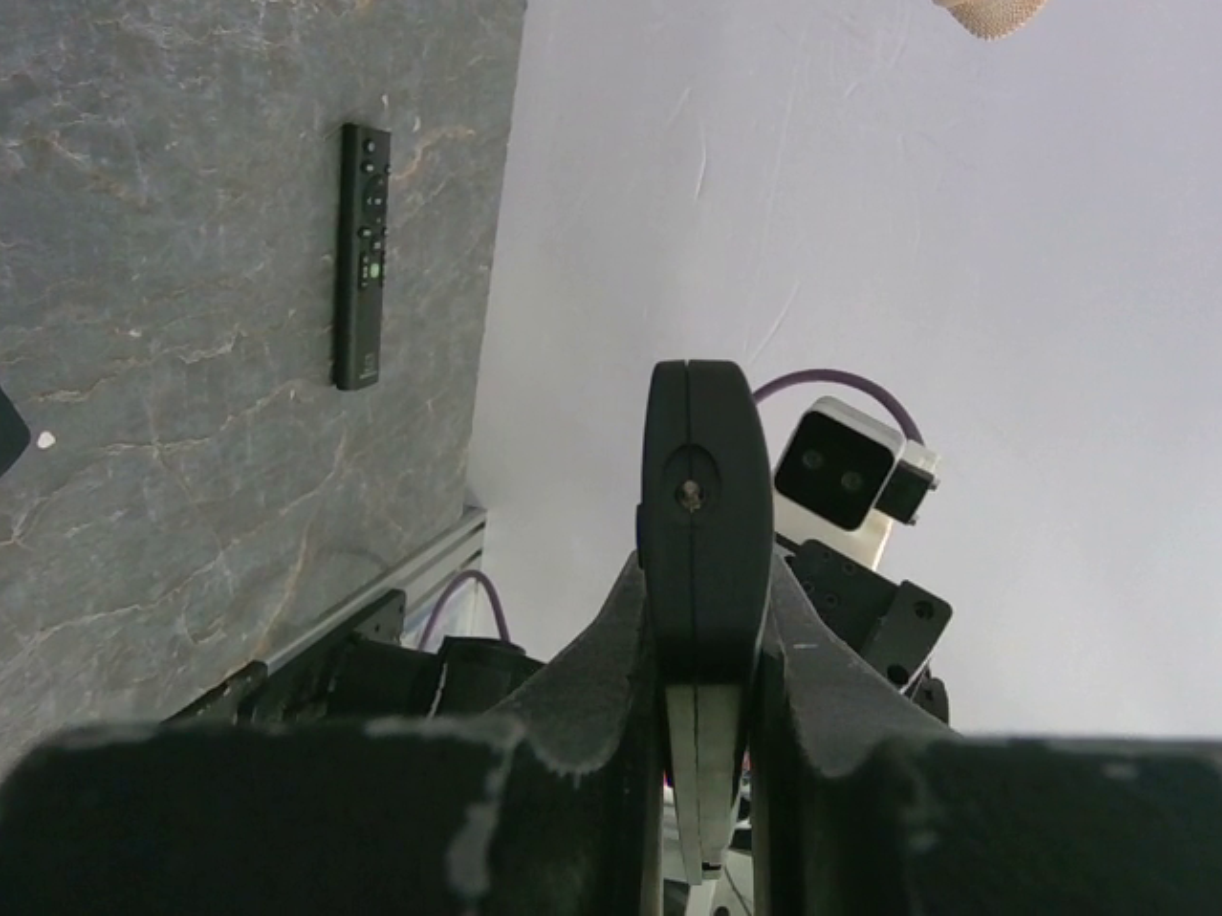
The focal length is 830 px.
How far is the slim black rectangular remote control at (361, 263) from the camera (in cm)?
47.7
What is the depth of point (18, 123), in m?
0.264
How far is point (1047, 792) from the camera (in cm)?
3.3
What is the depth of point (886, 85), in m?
0.742
